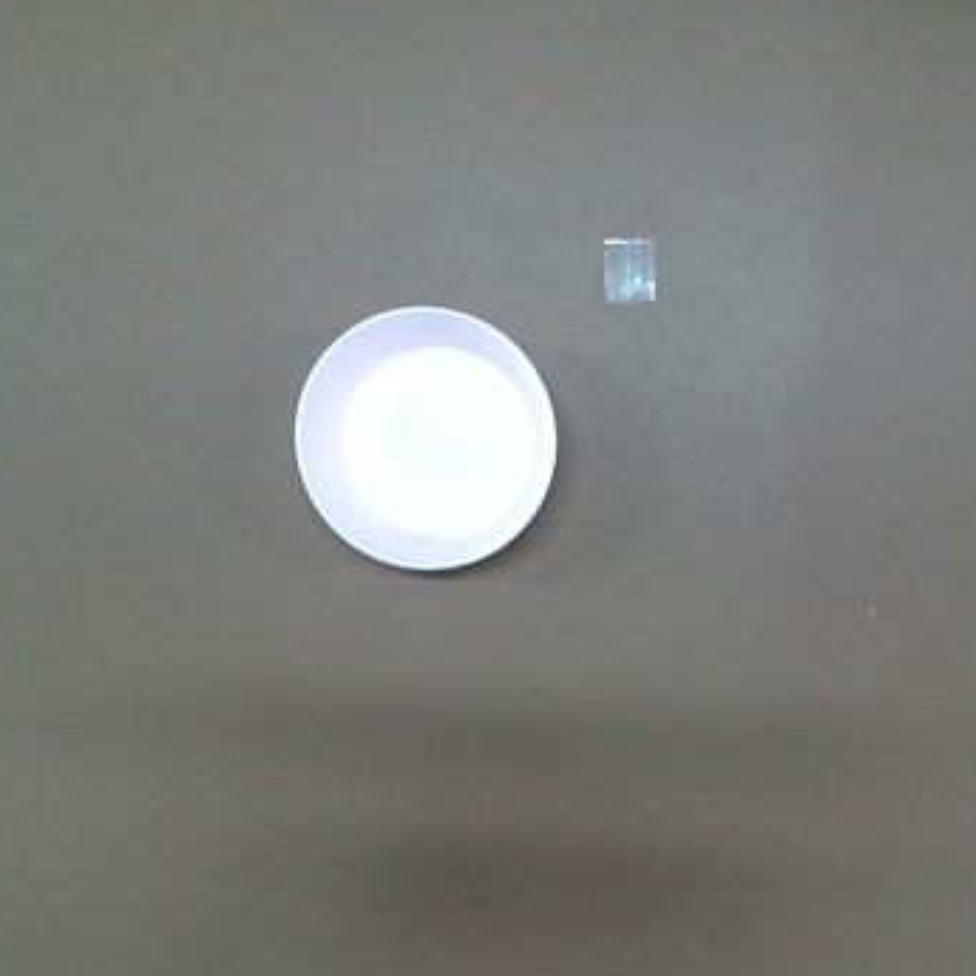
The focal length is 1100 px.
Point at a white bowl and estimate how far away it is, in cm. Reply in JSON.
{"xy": [424, 412], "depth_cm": 53.7}
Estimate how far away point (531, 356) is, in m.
0.537
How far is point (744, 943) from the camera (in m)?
0.579
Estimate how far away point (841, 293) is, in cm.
53.5
